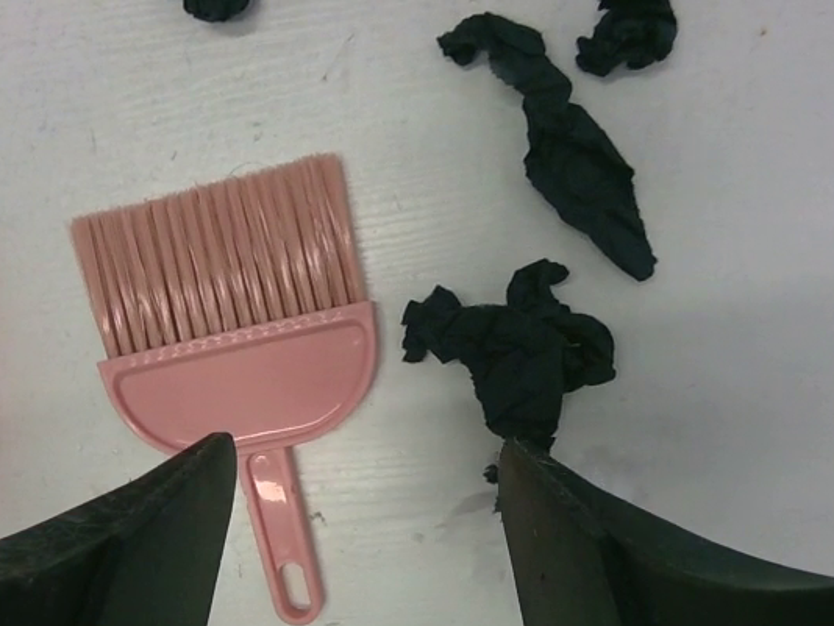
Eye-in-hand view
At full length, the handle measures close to 7.9 cm.
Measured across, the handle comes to 2.4 cm.
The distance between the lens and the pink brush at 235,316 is 25.9 cm.
